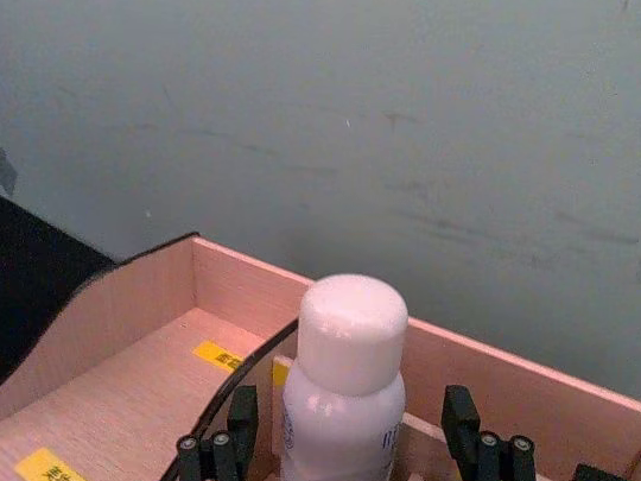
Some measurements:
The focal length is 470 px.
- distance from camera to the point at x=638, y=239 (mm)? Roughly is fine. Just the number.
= 230
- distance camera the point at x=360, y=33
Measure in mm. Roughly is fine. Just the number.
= 285
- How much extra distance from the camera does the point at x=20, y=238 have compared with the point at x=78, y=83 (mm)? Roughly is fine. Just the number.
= 112
